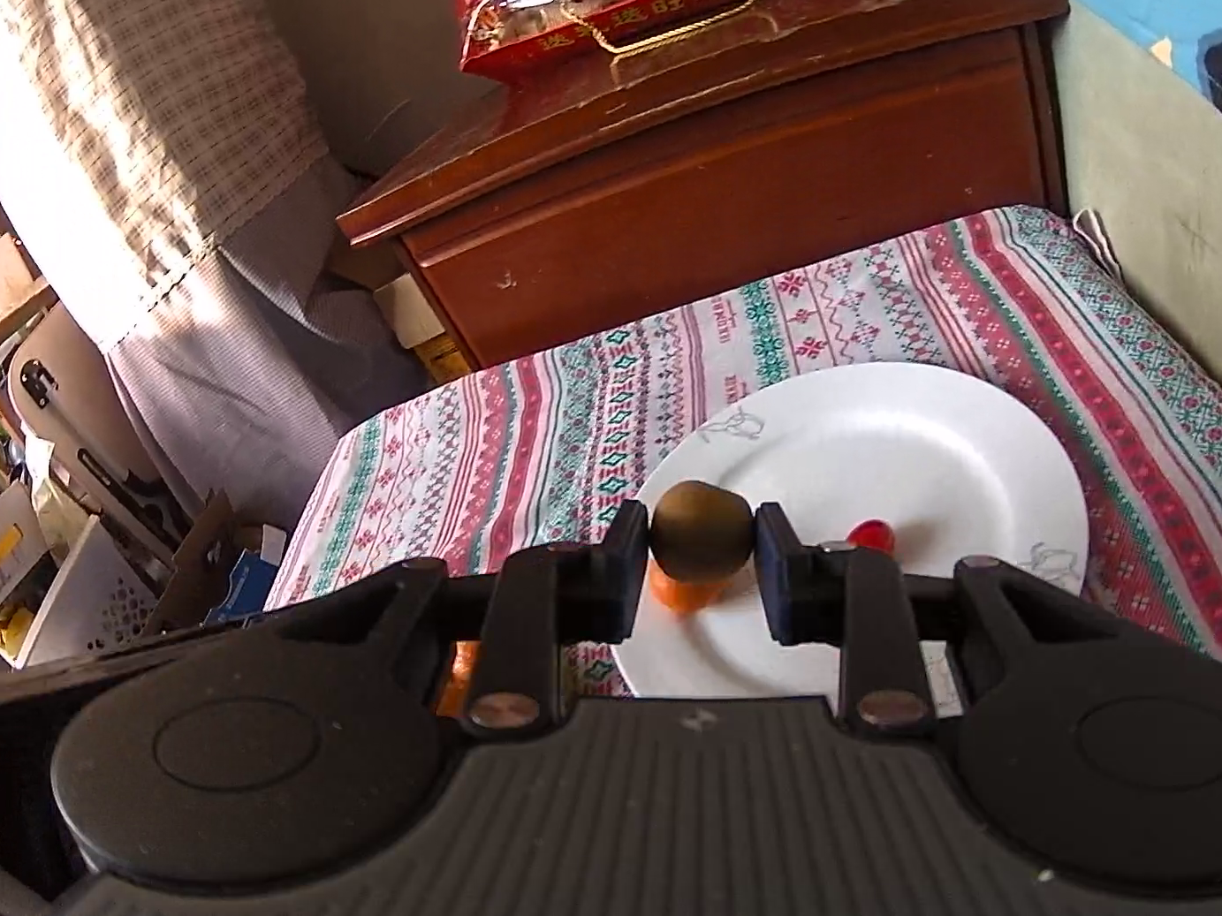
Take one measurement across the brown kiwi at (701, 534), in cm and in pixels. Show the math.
True size ≈ 2.3 cm
Edges: (690, 586), (713, 485)
Apparent size = √((713 - 690)² + (586 - 485)²) = 104 px
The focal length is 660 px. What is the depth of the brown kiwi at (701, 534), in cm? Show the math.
Depth = focal length · true size / apparent size = 660 · 2.3 / 104 = 14.6 cm
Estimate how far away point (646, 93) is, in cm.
34.5
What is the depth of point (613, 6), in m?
0.49
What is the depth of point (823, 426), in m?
0.32
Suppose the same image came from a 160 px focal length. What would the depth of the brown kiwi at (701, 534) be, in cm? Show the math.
Depth = focal length · true size / apparent size = 160 · 2.3 / 104 = 3.5 cm
